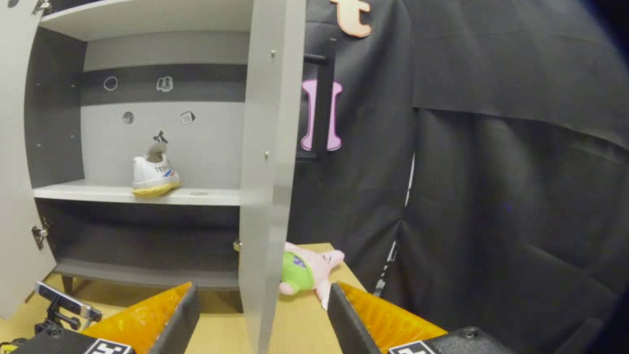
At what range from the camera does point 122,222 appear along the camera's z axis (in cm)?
60.9

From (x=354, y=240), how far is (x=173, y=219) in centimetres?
81.8

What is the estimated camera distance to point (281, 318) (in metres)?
0.531

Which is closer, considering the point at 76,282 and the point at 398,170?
the point at 76,282

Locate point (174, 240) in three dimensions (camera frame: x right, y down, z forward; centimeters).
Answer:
(-36.1, 19.0, 59.1)

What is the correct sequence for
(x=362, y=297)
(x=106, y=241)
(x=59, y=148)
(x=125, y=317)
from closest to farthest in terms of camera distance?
(x=125, y=317)
(x=362, y=297)
(x=59, y=148)
(x=106, y=241)

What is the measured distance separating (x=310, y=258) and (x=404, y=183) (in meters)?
0.667

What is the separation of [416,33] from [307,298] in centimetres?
124.8

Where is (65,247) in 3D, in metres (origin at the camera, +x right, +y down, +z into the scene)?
(-0.599, 0.196, 0.390)

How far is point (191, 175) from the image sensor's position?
2.221 ft

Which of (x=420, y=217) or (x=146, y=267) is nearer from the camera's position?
(x=146, y=267)

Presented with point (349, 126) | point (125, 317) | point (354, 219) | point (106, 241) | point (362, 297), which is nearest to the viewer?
point (125, 317)

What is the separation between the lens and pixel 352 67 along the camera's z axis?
951mm

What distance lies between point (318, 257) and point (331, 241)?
40.9 centimetres

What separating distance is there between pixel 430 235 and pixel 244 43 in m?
1.101

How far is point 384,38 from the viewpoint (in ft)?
3.152

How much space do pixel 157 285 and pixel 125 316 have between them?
439 millimetres

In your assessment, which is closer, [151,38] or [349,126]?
[151,38]

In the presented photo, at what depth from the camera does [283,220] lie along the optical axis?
0.705 ft

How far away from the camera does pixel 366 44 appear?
0.943 m

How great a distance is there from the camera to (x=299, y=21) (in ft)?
0.536

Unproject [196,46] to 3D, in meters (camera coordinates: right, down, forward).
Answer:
(-0.303, -0.422, 0.582)

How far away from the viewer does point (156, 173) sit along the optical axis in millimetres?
392
